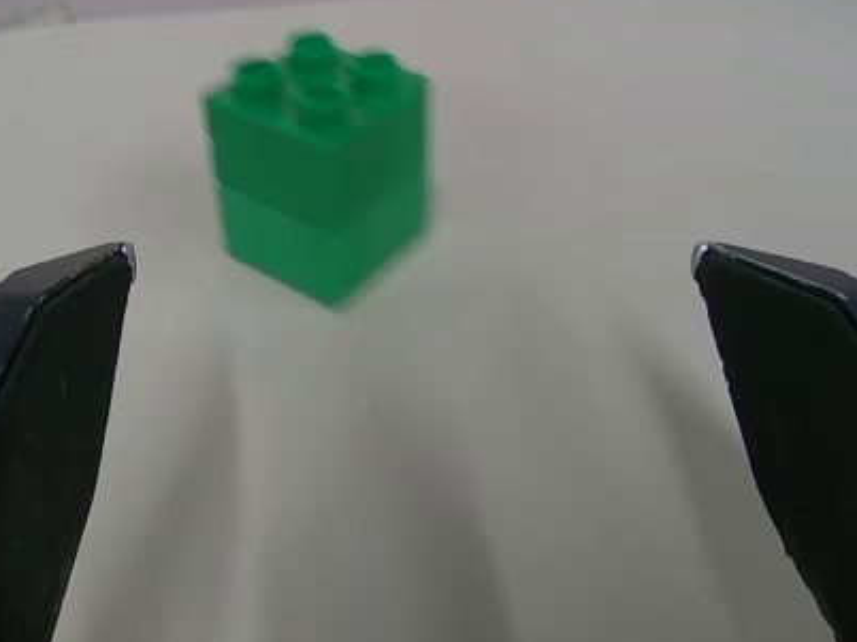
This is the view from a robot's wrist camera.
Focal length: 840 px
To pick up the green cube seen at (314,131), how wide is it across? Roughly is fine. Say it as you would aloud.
four centimetres
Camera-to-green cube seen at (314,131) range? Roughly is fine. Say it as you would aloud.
fourteen centimetres
